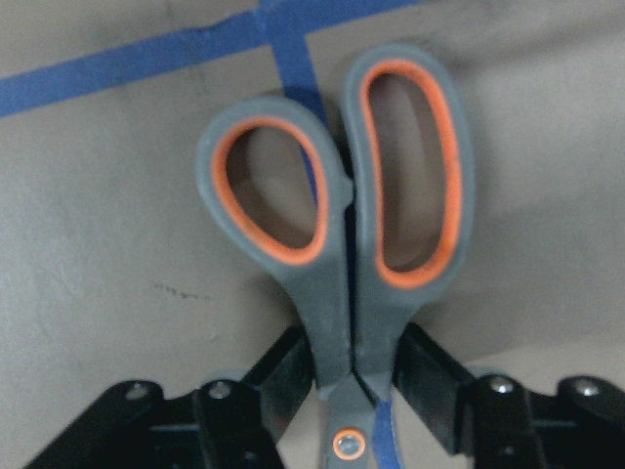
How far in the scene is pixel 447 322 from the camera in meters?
0.154

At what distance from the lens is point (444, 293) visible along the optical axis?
152mm

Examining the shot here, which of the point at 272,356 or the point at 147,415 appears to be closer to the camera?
the point at 147,415

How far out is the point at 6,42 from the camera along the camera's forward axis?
0.426 ft

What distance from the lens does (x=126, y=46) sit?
0.132 m

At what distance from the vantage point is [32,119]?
13.4cm

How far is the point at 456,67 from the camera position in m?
0.137

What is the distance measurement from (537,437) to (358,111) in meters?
0.089

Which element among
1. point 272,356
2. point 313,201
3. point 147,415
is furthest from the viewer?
point 313,201

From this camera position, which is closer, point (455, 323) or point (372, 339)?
point (372, 339)

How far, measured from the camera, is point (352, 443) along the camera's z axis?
138 mm

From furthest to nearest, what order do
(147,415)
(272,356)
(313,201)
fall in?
(313,201) → (272,356) → (147,415)

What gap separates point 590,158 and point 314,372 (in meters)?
0.109

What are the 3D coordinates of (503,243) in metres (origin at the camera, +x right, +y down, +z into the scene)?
(0.060, 0.003, 0.149)

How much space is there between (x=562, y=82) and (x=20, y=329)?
0.188 metres

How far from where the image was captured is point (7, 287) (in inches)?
5.68

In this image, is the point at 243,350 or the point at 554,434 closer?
the point at 554,434

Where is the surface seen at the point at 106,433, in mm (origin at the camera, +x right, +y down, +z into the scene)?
(-42, 39, 89)

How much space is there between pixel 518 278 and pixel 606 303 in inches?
1.30

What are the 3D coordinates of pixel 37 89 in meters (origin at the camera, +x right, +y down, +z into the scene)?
(-0.083, -0.042, 0.133)

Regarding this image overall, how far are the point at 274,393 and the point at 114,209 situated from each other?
7.5 cm

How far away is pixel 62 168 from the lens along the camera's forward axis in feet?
0.451
